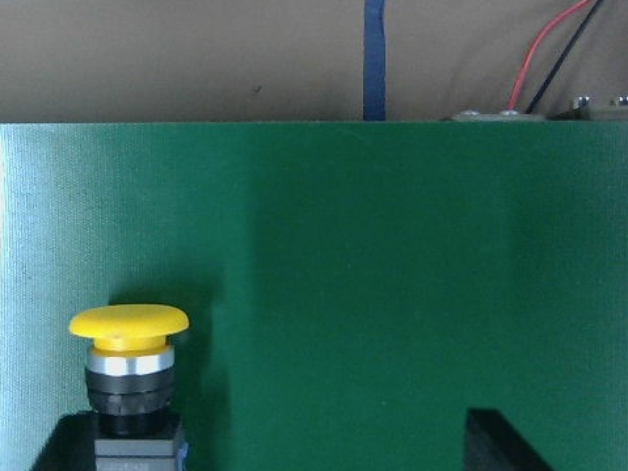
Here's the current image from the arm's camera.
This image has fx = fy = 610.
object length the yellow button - 38 mm
